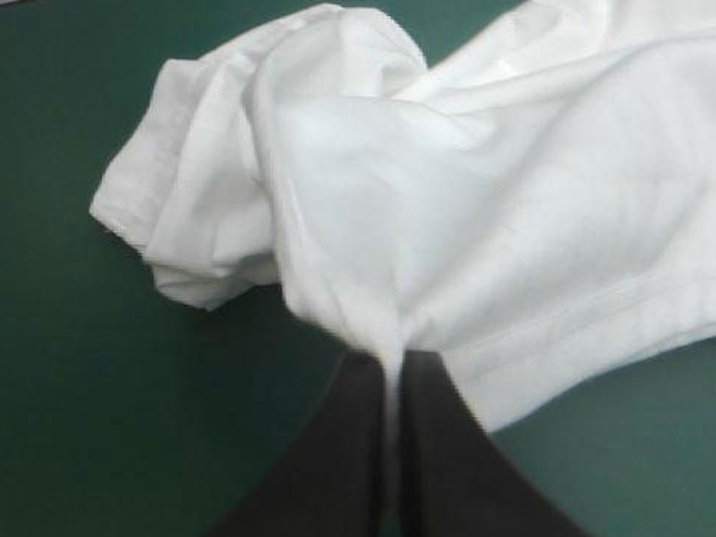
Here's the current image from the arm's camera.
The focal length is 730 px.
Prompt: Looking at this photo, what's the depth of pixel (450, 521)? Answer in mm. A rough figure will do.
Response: 73 mm

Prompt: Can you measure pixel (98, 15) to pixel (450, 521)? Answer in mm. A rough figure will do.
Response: 341 mm

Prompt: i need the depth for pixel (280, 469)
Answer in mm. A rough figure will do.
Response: 84 mm

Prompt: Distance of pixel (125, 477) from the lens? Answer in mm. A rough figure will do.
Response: 295 mm

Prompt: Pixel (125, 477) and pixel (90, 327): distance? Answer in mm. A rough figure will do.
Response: 63 mm

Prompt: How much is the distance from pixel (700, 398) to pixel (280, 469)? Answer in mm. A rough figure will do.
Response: 213 mm

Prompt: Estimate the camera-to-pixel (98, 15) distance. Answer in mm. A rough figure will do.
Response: 350 mm

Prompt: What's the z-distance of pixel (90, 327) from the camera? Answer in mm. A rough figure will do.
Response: 315 mm

